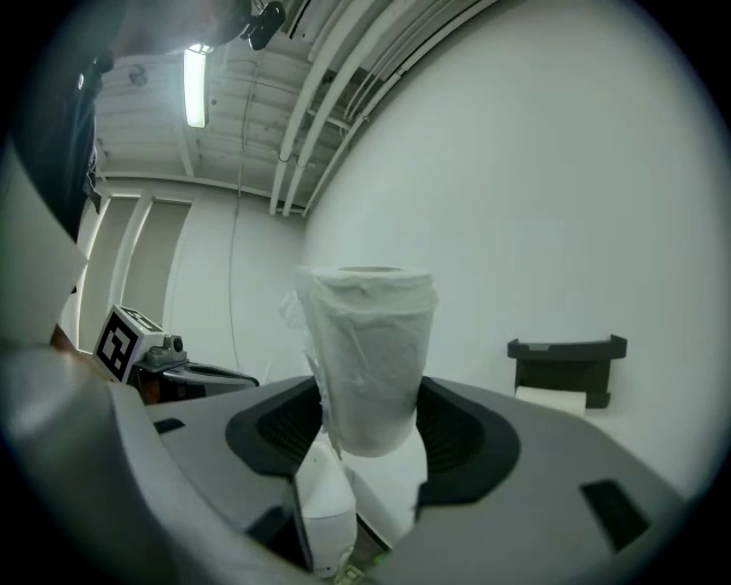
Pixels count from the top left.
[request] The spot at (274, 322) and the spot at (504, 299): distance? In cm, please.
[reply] I get 214.6 cm.
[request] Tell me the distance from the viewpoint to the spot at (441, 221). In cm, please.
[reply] Around 45.1 cm.
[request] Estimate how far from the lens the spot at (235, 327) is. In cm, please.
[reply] It's about 165.3 cm away.
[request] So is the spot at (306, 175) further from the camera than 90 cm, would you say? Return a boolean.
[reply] True
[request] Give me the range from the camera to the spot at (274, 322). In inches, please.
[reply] 74.5 in from the camera.
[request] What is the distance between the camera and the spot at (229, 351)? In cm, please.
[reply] The spot at (229, 351) sits about 156.9 cm away.
